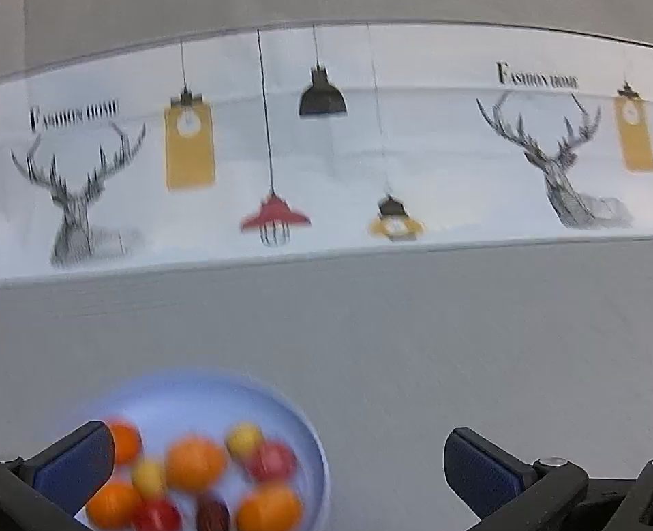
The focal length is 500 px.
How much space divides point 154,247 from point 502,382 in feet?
1.318

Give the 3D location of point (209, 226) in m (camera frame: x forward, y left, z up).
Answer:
(0.583, 0.135, 0.046)

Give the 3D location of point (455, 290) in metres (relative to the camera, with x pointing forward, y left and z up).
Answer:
(0.486, -0.125, -0.022)

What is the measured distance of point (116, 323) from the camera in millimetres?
460

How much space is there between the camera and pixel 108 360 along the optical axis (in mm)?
417

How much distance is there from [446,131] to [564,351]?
32.5 cm

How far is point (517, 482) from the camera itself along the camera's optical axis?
0.092 meters

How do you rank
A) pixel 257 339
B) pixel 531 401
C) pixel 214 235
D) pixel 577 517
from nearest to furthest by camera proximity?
pixel 577 517, pixel 531 401, pixel 257 339, pixel 214 235

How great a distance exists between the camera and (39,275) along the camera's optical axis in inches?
21.12

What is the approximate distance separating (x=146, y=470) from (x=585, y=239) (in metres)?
0.528

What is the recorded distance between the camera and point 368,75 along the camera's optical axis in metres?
0.607

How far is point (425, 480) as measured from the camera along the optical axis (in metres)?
0.314

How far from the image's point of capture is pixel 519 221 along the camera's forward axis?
0.584 meters

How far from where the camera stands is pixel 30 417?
35.9 cm

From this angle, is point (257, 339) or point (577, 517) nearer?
point (577, 517)

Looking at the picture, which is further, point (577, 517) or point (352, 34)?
point (352, 34)

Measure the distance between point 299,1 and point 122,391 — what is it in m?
0.504

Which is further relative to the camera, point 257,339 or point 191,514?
point 257,339

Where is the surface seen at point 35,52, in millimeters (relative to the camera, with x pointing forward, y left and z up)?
(565, 381, 298)

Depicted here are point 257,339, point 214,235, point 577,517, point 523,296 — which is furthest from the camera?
point 214,235

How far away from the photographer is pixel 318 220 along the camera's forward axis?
586 millimetres

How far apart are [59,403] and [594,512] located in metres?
0.408

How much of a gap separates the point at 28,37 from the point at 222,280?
0.444 meters
